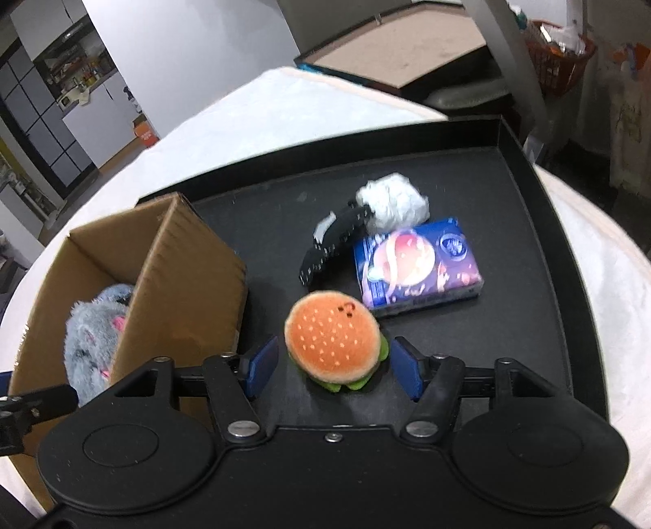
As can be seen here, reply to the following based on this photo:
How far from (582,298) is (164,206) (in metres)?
0.23

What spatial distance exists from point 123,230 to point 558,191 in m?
0.32

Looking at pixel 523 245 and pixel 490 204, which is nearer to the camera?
pixel 523 245

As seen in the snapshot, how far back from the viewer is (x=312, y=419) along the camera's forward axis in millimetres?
155

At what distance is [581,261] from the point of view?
0.15 metres

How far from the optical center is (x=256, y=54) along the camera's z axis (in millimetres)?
1180

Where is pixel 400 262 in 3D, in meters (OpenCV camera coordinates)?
(0.040, -0.004, 0.171)

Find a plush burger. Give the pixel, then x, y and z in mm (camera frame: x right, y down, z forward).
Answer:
(333, 339), at (1, 36, 151)

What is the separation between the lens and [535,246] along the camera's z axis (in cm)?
17.0

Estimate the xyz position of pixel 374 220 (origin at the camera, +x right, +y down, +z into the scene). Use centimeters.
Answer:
(2.7, -3.0, 18.4)

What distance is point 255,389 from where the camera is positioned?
0.10m

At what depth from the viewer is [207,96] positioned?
1208mm

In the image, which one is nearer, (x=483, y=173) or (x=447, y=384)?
(x=447, y=384)

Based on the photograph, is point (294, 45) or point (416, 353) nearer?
point (416, 353)

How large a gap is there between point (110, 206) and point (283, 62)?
49.46 inches

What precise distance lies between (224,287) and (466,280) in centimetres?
13.9

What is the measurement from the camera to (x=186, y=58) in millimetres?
1037

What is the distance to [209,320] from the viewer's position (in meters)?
0.16
